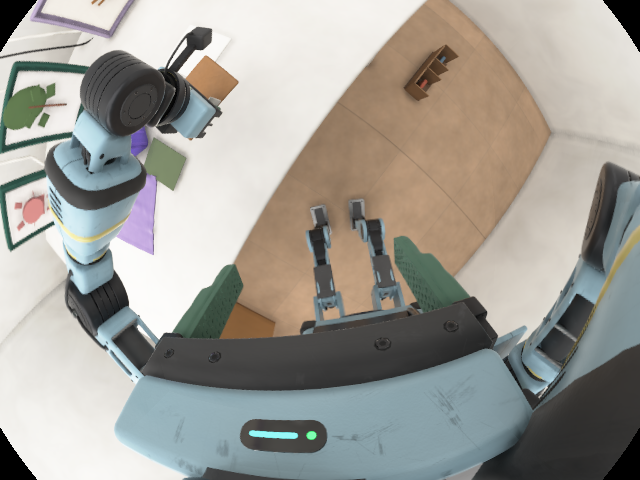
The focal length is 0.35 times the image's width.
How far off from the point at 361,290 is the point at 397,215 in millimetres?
597

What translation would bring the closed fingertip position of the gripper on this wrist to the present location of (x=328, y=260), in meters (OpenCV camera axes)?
(0.035, 0.058, 0.660)

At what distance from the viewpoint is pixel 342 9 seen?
334 mm

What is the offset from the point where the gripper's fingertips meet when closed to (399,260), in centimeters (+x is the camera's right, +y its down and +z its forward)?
(5.5, -0.3, -1.5)

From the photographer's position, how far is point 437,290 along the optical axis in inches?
3.41

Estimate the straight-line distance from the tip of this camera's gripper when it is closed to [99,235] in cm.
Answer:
22.8

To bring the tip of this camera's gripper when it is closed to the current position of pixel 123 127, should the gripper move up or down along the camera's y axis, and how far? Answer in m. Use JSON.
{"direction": "up", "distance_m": 0.114}

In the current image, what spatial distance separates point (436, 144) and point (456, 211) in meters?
0.48

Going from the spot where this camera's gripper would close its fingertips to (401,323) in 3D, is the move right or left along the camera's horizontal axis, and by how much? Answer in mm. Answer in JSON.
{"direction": "right", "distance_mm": 28}

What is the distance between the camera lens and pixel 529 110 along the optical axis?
37.94 inches

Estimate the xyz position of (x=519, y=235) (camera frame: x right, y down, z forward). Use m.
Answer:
(1.390, -0.031, 1.119)

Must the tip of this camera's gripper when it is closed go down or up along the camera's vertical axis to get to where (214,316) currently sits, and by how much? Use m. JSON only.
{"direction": "down", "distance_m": 0.026}

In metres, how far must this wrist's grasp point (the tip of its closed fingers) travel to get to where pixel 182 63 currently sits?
0.26

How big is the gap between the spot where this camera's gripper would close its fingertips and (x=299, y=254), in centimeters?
130.1

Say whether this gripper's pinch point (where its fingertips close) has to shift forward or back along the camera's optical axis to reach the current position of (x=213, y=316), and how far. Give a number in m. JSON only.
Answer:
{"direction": "back", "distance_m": 0.042}

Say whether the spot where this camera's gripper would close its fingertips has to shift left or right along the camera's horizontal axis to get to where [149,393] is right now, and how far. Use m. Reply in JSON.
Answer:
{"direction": "left", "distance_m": 0.047}

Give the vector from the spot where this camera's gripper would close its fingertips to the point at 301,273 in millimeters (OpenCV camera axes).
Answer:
(-122, 211, 1352)

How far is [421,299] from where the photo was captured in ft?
0.34

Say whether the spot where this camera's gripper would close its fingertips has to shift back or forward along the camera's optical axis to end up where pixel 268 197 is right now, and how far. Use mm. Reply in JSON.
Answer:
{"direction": "forward", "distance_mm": 389}

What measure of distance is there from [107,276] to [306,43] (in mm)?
604
